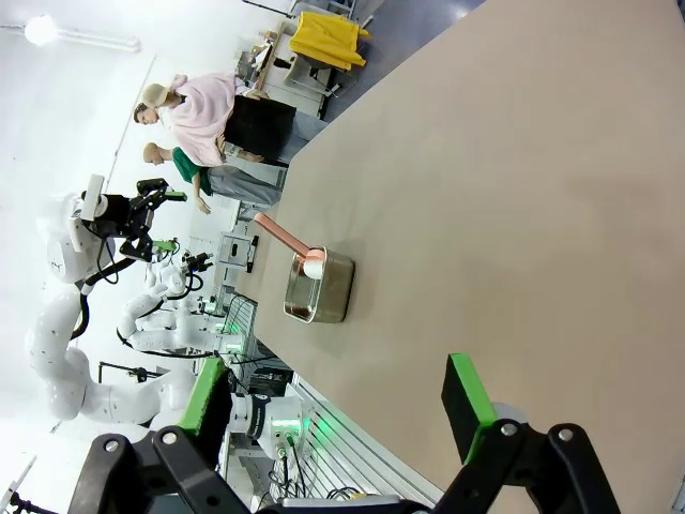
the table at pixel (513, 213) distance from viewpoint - 0.342 m
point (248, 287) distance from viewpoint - 2.607 m
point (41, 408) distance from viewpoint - 3.487 m
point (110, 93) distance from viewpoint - 3.826 m
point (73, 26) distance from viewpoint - 3.419 m
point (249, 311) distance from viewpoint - 2.326 m
